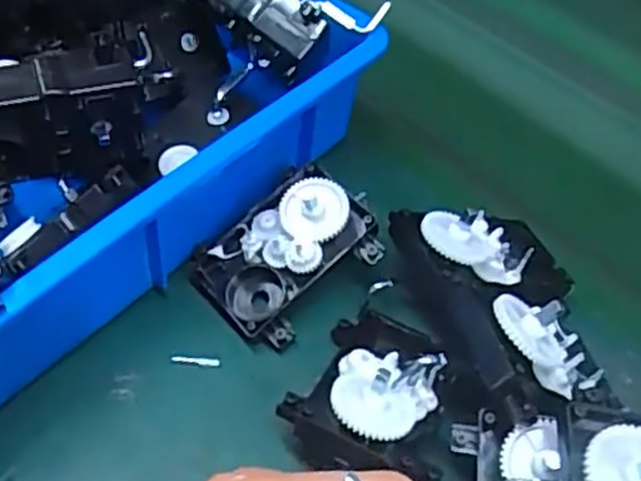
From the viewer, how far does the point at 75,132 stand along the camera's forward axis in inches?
16.14

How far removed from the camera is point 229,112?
50.6 centimetres

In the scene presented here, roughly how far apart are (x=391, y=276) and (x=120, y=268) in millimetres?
160

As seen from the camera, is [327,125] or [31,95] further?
[327,125]

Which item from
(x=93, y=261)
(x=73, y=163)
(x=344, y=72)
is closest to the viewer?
(x=93, y=261)

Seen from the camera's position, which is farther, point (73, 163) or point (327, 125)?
point (327, 125)

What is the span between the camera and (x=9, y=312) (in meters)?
0.35

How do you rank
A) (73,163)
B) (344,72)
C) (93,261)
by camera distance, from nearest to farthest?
(93,261) < (73,163) < (344,72)

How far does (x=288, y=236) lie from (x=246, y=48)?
14.1 centimetres

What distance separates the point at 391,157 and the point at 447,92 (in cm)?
8.2

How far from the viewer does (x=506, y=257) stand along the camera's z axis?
0.48 metres

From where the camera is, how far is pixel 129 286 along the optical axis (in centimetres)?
44.0

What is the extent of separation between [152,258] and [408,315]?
15.4cm

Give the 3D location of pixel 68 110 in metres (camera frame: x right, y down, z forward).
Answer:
(-0.134, -0.069, 0.399)

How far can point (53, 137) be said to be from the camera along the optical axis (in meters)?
0.41

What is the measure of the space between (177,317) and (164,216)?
0.247 ft

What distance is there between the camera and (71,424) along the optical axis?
41.8cm

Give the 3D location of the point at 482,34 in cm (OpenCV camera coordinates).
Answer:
(14.1, -18.2, 68.7)

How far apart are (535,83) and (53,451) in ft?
1.61

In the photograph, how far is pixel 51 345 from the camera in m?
0.41

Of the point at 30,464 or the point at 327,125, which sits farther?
the point at 327,125

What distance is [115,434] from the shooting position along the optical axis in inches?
16.60

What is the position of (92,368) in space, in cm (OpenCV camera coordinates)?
(-12.9, 7.1, 43.3)
